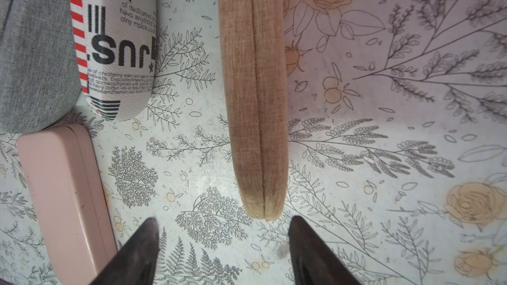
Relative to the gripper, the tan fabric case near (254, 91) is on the right.
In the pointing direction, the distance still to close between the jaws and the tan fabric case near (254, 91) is 1 inch.
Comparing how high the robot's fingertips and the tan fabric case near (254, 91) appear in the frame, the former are lower.
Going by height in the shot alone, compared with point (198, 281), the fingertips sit higher.
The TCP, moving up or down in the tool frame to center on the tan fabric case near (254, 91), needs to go 2 inches up.
